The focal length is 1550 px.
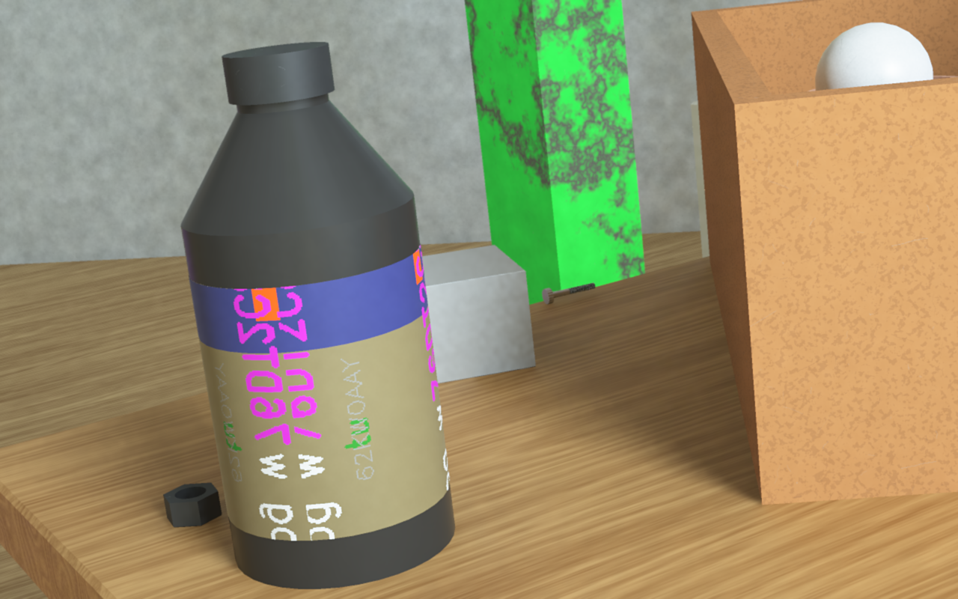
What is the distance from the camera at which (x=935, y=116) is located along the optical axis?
1.404ft

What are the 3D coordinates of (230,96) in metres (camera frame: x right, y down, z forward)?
(-0.069, -0.056, 0.431)

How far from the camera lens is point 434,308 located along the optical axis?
604 millimetres

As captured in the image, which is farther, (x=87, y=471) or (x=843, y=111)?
(x=87, y=471)

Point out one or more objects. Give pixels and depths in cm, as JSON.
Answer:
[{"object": "bottle", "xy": [315, 336], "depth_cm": 42.1}]

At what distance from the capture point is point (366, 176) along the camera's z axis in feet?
1.403

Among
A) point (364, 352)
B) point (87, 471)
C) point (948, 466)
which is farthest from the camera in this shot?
point (87, 471)

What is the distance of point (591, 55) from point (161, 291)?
2.418m

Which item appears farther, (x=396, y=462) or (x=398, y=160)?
(x=398, y=160)

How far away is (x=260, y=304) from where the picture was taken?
1.376 feet

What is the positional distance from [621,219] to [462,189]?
7.469 feet

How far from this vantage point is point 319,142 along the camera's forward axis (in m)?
0.424

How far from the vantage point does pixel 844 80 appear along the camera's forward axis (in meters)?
0.565

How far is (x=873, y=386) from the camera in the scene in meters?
0.450

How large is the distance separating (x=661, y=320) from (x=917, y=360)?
223 millimetres

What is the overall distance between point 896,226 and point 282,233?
6.74 inches

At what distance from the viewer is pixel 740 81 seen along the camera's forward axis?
0.476 meters

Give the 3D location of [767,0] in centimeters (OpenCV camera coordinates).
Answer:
(71.8, -74.4, 386.4)
